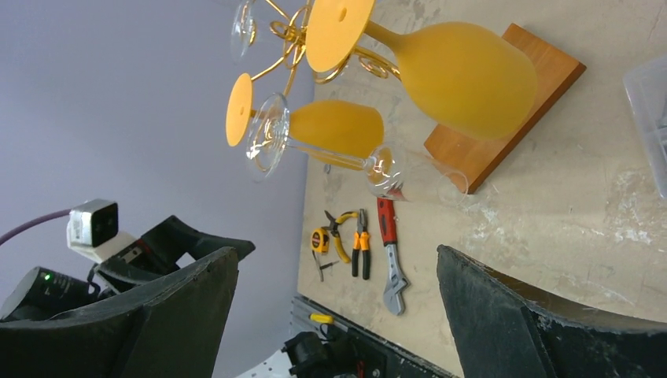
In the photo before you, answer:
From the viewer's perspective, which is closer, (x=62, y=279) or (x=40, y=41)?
(x=62, y=279)

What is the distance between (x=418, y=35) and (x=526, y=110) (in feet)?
0.378

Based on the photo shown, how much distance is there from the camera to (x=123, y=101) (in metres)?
0.742

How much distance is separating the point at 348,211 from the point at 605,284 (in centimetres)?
48.4

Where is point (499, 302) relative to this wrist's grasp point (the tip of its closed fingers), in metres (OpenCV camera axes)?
(0.044, 0.002, -0.059)

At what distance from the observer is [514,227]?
45.2 centimetres

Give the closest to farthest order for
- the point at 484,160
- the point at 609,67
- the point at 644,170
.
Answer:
the point at 644,170 < the point at 609,67 < the point at 484,160

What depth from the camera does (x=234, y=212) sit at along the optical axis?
2.846ft

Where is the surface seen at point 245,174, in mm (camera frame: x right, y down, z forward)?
(-245, -50, 883)

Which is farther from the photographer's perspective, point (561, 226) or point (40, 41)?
point (40, 41)

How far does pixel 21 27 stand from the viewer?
0.655 meters

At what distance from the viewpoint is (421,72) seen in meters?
0.241

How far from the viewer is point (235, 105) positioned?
0.365m

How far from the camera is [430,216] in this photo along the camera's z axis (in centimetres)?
57.4

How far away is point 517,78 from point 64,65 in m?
0.836

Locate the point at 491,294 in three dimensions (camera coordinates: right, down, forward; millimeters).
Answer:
(42, 28, 94)

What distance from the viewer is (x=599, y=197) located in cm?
37.3

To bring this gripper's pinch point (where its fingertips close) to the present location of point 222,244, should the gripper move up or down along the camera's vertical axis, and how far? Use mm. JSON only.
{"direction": "down", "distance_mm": 37}

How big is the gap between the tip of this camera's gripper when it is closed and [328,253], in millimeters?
689

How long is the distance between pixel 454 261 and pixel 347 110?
0.300 metres

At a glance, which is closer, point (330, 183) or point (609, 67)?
point (609, 67)

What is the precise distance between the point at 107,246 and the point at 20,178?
47.1cm

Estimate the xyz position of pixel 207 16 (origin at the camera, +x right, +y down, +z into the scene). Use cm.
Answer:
(-32.6, -43.4, 83.3)

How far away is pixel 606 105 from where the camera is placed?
1.237ft

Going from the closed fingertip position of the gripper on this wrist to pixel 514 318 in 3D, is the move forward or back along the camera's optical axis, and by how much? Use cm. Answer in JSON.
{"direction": "back", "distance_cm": 6.6}

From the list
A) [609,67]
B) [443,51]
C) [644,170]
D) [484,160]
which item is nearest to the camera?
[443,51]

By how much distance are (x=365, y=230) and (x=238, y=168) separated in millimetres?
381
